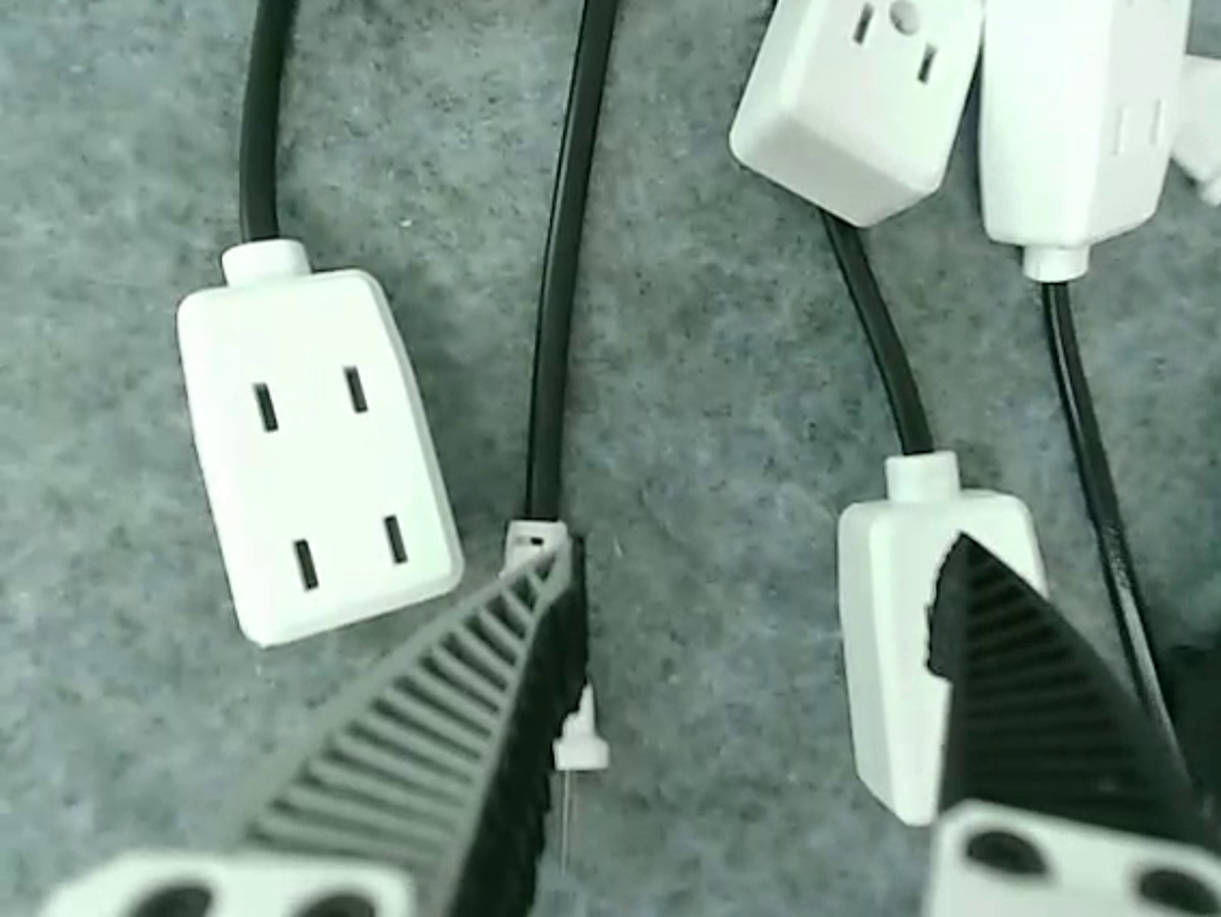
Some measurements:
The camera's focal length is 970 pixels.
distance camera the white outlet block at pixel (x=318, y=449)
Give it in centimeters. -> 13.4
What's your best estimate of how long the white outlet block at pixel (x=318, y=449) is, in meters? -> 0.050
